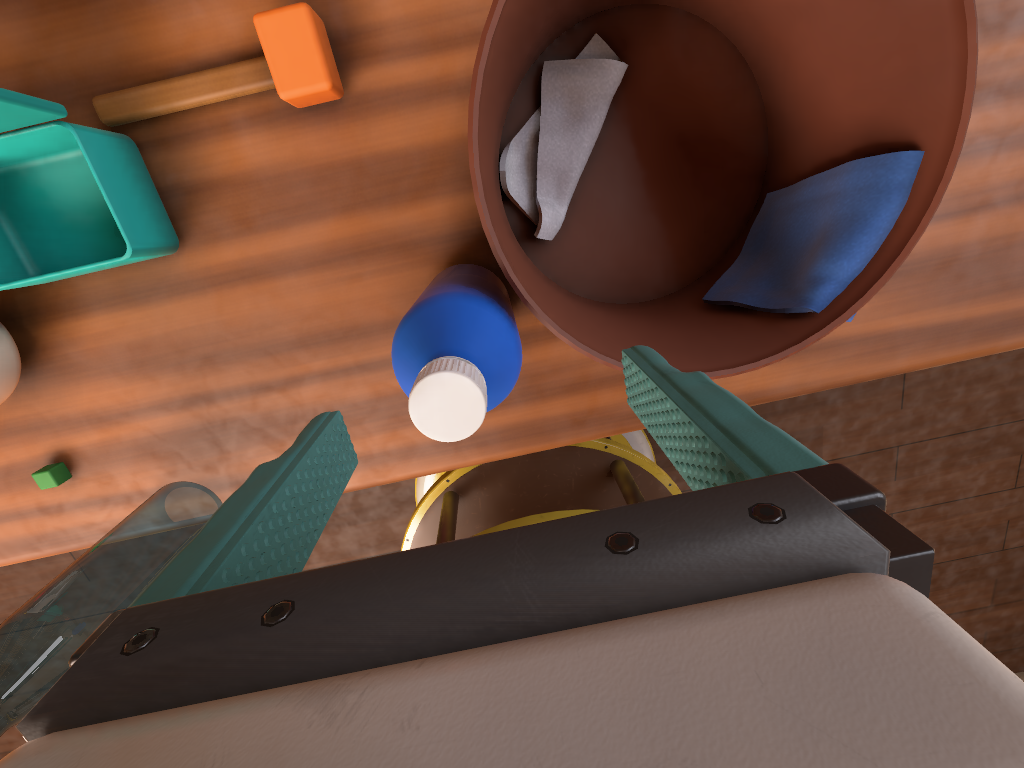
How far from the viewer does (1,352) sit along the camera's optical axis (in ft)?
1.220

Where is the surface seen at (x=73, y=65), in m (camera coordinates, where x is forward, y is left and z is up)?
(0.342, 0.320, 0.233)

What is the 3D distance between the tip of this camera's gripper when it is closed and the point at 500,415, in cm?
27.1

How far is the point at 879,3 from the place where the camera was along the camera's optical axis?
0.835ft

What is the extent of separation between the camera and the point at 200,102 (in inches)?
13.62

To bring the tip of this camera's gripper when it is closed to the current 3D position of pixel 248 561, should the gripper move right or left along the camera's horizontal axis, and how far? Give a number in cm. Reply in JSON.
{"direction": "left", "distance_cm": 5.2}

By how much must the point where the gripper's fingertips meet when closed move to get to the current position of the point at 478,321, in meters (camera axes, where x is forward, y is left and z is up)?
(0.061, 0.007, 0.042)

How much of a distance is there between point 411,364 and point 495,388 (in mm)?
46

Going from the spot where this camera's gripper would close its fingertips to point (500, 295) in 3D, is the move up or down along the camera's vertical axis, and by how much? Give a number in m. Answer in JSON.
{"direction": "up", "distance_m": 0.068}

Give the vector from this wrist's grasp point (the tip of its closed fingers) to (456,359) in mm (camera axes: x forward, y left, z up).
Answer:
(27, 15, 20)

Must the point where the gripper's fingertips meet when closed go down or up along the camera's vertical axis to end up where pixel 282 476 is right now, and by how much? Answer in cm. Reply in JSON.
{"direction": "down", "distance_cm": 1.8}

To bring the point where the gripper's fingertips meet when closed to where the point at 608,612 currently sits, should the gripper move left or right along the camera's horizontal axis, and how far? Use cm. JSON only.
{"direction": "right", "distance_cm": 2.2}

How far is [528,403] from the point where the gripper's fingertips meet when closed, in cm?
26.9

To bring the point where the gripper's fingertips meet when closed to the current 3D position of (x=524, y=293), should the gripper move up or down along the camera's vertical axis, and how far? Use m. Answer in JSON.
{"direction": "up", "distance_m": 0.059}

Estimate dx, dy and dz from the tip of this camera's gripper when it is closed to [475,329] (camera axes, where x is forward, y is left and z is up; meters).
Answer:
(0.058, 0.009, 0.037)

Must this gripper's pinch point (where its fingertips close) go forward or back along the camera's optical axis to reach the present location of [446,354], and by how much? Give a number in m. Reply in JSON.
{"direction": "forward", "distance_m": 0.043}

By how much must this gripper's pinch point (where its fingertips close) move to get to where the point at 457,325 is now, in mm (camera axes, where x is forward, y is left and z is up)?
(56, 18, 39)

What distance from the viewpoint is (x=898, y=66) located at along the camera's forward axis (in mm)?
263

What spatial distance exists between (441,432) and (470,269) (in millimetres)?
191

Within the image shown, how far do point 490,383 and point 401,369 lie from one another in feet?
0.166
